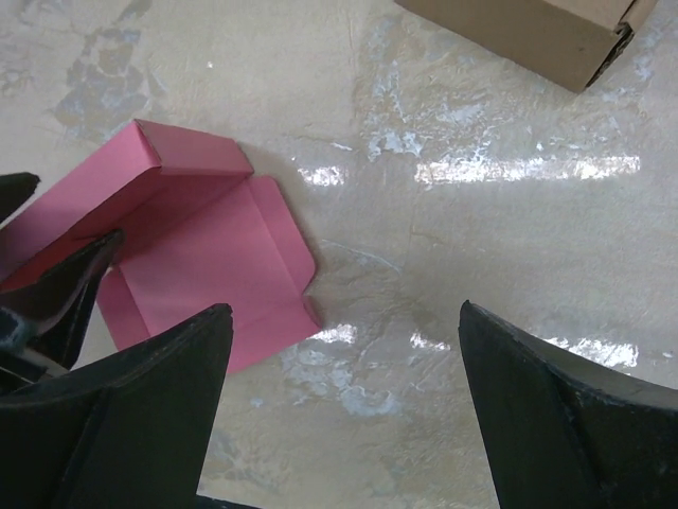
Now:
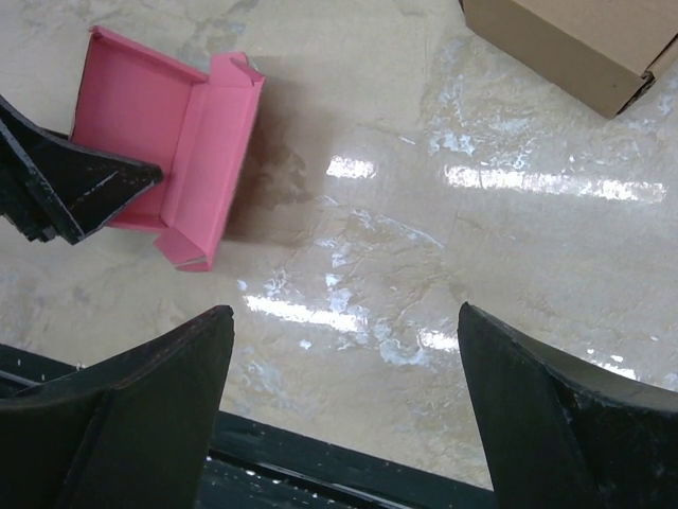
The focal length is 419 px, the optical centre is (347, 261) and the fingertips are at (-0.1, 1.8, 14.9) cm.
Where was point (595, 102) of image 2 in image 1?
[559, 74]
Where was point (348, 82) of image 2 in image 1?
[265, 85]
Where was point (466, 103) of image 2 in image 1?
[405, 93]
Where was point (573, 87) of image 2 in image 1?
[531, 59]
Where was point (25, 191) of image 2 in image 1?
out of view
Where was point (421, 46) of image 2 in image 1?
[344, 31]
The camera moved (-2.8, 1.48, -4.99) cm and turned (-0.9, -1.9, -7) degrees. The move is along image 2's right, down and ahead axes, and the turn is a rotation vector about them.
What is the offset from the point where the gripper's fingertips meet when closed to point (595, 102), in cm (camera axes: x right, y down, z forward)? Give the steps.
Same point in image 1: (559, 74)
Lens distortion: small, but there's too little parallax to triangulate reliably
Depth by eye ≈ 23.5 cm
Right of the camera ≈ 14.2 cm
Down from the camera ≈ -9.0 cm
Offset = (right, down, depth) - fingertips = (14.2, -9.0, 23.5) - (-0.1, 1.8, 14.9) = (14.3, -10.8, 8.6) cm
Between the fingers? no
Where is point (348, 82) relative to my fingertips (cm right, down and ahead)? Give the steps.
Same point in image 1: (265, 85)
Lens distortion: small
With the camera's turn undone = (265, 85) rotated by (0.9, 1.9, 7) degrees = (301, 70)
Disparity in x = 301 - 348 = -47 px
Pixels from centre = 301 - 347 = -46 px
Depth = (focal length * move right - pixels from centre * move ahead) / disparity = (419 * (-2.8) - (-46) * (-4.99)) / (-47) = (-1173.2 - 229.54) / (-47) = -1402.74 / (-47) = 29.8 cm
Right of the camera = (x - centre x) * depth / focal length = (348 - 347) * 29.8 / 419 = 0.1 cm
Down from the camera = (y - centre y) * depth / focal length = (82 - 261) * 29.8 / 419 = -12.7 cm
Offset = (right, down, depth) - fingertips = (0.1, -12.7, 29.8) - (-0.1, 1.8, 14.9) = (0.2, -14.5, 14.9) cm
Between the fingers? no
